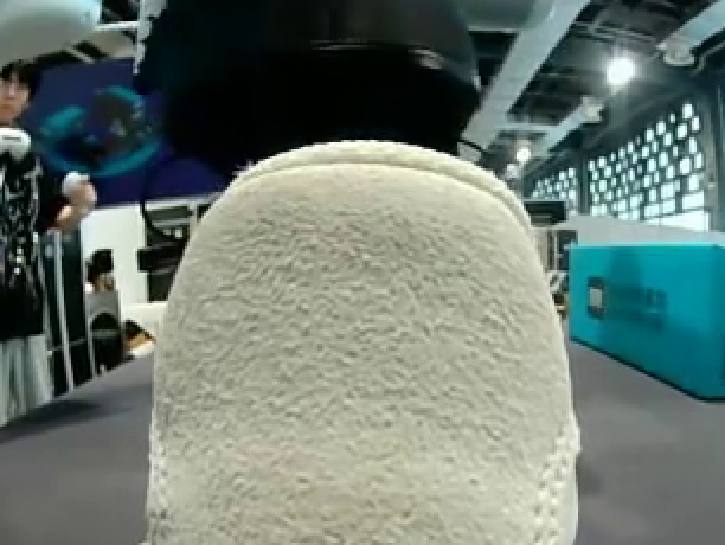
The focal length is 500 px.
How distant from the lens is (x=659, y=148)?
239.80 inches

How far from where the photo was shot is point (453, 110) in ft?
0.319

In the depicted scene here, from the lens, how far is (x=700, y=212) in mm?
5516

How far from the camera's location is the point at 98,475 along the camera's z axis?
0.837 ft

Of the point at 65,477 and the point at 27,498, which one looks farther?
the point at 65,477

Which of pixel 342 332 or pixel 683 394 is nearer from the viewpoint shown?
pixel 342 332

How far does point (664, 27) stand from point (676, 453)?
7127 mm

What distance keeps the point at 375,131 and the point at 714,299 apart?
40.8cm

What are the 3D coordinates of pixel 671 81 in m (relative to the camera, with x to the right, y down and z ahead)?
(4.224, -3.021, 5.779)

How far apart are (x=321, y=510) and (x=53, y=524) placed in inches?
8.92

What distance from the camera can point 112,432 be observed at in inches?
13.27

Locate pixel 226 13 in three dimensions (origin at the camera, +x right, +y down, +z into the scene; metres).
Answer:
(-0.026, -0.053, 0.087)

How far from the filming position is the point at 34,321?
1.258 meters

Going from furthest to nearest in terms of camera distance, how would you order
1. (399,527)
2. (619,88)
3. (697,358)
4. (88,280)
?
(619,88) → (88,280) → (697,358) → (399,527)

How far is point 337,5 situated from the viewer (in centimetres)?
8.2

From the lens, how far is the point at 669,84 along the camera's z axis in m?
5.814

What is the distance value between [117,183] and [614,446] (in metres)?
1.913

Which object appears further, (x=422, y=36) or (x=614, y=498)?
(x=614, y=498)

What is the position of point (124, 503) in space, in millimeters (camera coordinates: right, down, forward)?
(-126, 113, 217)

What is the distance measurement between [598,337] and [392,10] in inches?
24.23

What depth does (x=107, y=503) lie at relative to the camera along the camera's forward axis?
21.8 cm

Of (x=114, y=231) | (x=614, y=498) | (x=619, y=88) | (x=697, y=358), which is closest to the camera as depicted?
(x=614, y=498)

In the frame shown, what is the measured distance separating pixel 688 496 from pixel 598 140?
7.717m
